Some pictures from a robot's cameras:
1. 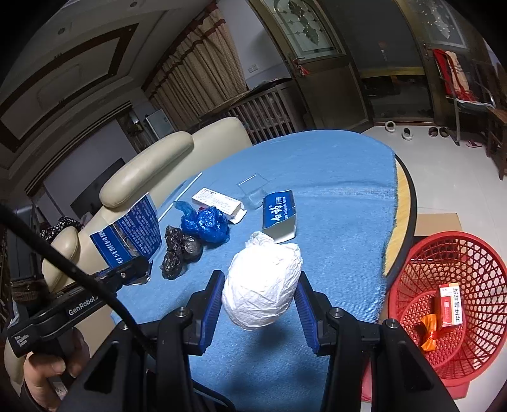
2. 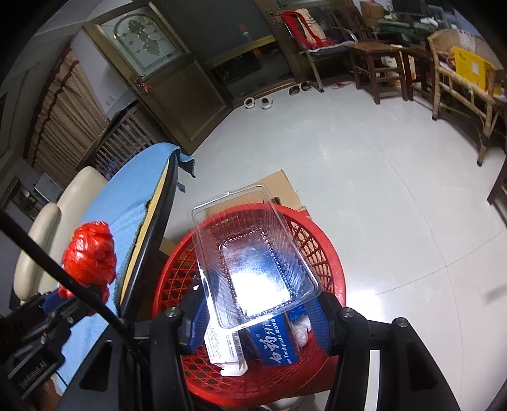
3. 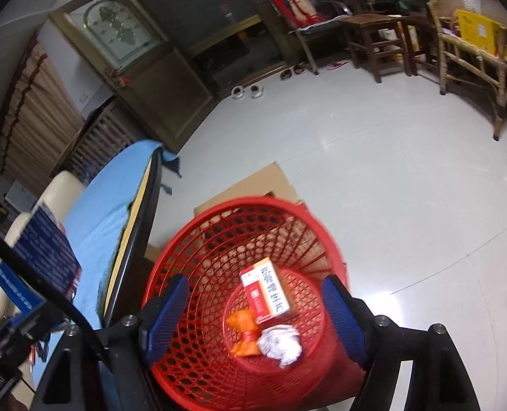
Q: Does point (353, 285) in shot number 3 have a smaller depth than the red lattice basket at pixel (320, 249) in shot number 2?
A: nope
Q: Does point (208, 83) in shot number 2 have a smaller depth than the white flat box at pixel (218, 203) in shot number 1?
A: nope
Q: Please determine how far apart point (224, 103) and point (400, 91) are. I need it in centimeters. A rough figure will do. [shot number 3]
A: 179 cm
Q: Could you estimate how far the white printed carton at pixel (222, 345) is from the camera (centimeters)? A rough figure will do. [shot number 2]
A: 19 cm
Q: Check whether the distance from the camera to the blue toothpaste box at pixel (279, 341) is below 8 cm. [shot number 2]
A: nope
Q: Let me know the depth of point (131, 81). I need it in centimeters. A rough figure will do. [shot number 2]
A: 115 cm
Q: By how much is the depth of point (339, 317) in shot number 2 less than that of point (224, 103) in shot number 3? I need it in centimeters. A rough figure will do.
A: 217 cm
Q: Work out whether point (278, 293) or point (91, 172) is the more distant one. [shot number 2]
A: point (91, 172)
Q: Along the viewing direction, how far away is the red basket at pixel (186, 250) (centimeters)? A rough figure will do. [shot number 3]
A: 29 cm
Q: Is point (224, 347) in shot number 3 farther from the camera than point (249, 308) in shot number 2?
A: yep
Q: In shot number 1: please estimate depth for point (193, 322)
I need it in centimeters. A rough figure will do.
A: 7 cm
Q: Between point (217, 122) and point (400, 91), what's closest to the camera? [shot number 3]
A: point (400, 91)
